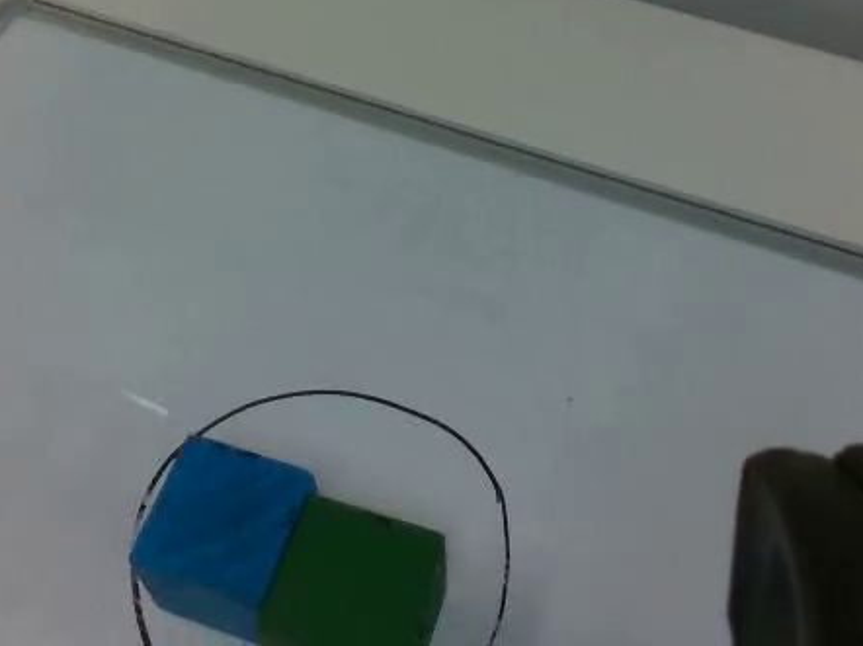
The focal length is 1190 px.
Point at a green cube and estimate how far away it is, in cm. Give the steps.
Location: (360, 576)
Endpoints: (280, 567), (439, 615)
Size in the image = sqrt((439 - 280)^2 + (615 - 567)^2) = 166 px
Actual size: about 5.5 cm
Depth = focal length * actual size / size in the image = 1190 * 5.5 / 166 = 39.4 cm
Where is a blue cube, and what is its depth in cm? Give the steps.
Location: (207, 549)
Endpoints: (153, 507), (280, 558)
Size in the image = sqrt((280 - 153)^2 + (558 - 507)^2) = 137 px
Actual size: about 4.8 cm
Depth = focal length * actual size / size in the image = 1190 * 4.8 / 137 = 41.7 cm
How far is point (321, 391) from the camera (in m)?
0.49
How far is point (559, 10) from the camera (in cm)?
63.3
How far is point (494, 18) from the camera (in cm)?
63.3
